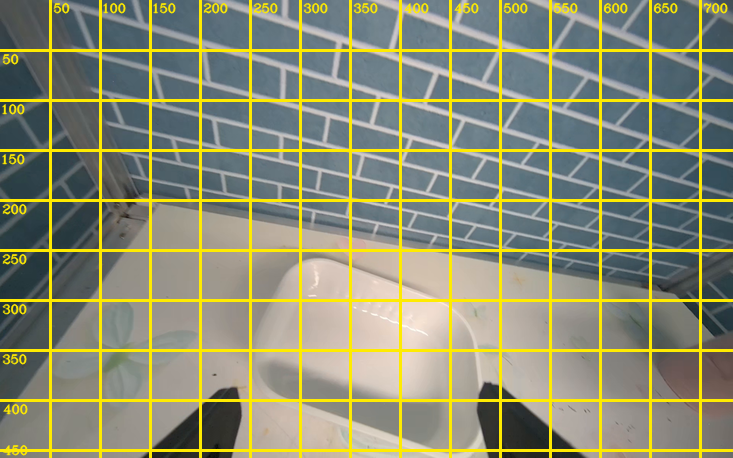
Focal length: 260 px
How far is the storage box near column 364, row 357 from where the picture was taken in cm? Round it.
34
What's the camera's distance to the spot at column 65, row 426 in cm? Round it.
23
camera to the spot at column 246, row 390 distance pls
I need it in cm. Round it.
28
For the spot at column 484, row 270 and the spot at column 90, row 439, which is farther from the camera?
spot at column 484, row 270
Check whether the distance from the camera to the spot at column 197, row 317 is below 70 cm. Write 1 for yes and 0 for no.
1
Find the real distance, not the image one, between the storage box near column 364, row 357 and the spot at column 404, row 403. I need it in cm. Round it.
7
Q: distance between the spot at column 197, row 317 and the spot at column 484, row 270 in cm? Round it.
48
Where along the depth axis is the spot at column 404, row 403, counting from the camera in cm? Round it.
31
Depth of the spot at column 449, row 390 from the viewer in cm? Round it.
33
